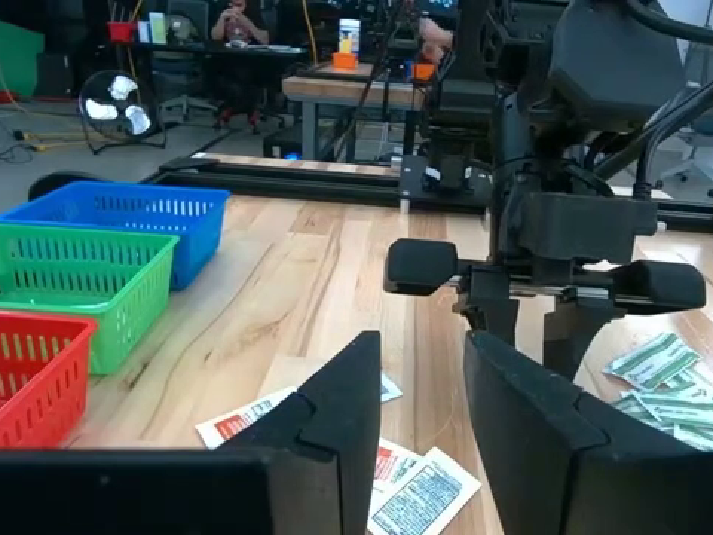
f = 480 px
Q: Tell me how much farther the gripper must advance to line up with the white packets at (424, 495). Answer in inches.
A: The white packets at (424, 495) lies ahead of the gripper tips, along the gripper axis, by 3.5 inches.
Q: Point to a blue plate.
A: I can't see the blue plate here.
